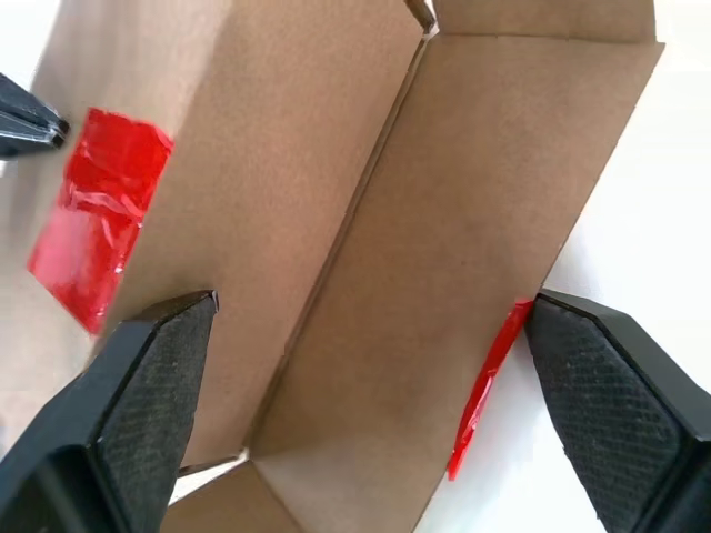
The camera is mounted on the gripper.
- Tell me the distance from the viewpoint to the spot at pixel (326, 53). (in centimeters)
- 10 centimeters
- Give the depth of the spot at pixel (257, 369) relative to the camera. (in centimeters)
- 13 centimeters
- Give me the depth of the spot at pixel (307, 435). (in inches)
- 5 inches
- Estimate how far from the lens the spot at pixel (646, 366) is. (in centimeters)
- 6 centimeters
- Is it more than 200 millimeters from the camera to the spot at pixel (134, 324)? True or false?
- false
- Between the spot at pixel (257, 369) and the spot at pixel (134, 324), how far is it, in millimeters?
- 59 millimeters
